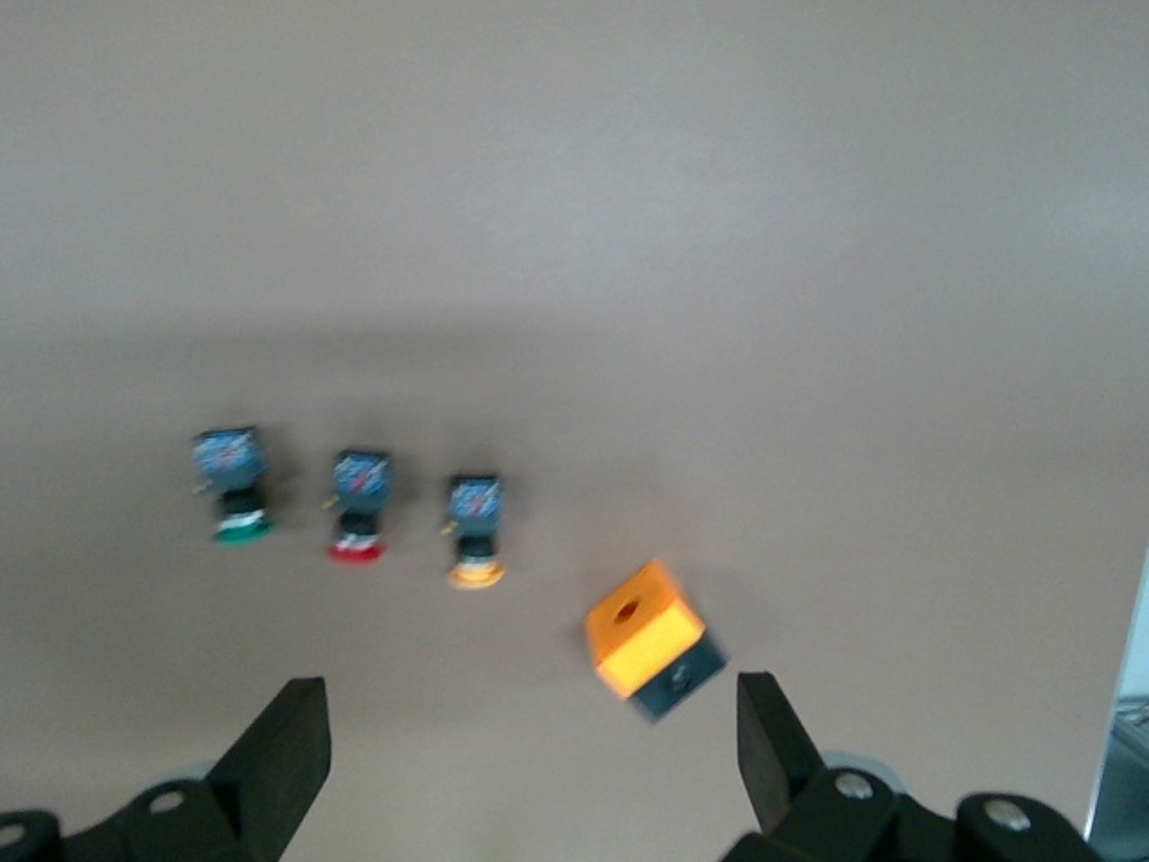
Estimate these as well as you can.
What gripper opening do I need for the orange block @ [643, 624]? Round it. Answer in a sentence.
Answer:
The span of the orange block @ [643, 624] from edge to edge is 8 centimetres.
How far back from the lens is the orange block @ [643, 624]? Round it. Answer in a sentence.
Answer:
The range from the camera to the orange block @ [643, 624] is 49 centimetres.
